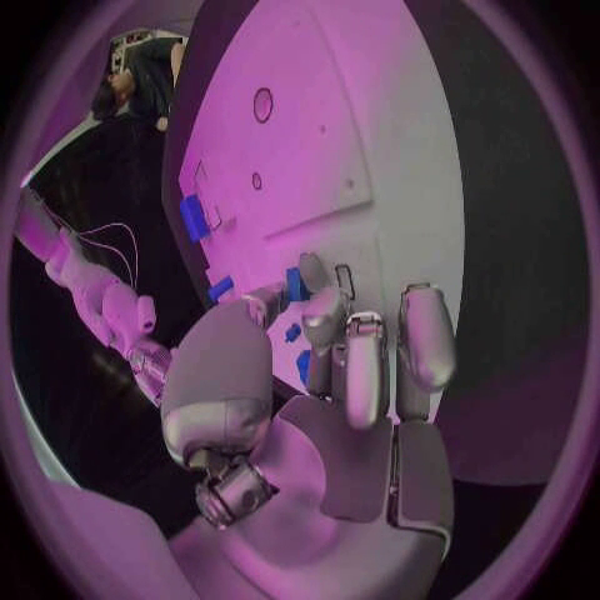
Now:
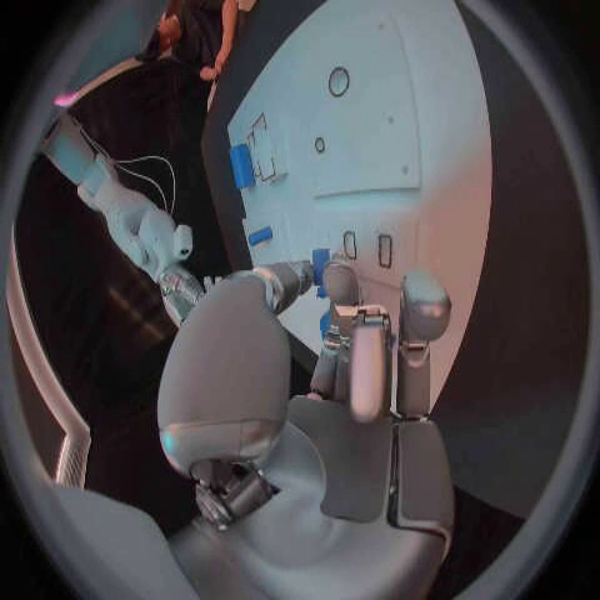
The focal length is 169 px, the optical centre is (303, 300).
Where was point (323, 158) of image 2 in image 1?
[262, 194]
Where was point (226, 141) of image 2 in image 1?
[180, 194]
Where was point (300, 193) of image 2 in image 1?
[250, 236]
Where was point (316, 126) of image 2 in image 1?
[250, 161]
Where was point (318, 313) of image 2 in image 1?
[293, 354]
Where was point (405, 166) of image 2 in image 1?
[350, 180]
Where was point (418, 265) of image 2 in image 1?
[386, 288]
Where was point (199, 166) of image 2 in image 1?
[161, 221]
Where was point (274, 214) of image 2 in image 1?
[231, 262]
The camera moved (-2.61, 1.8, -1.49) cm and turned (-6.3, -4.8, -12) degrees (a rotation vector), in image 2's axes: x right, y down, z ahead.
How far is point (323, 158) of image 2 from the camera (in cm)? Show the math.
In image 1: (262, 194)
Lens distortion: too large to triangulate
Estimated depth ≈ 14.4 cm
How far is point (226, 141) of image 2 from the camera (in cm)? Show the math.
In image 1: (180, 194)
Lens distortion: too large to triangulate
Estimated depth ≈ 29.9 cm
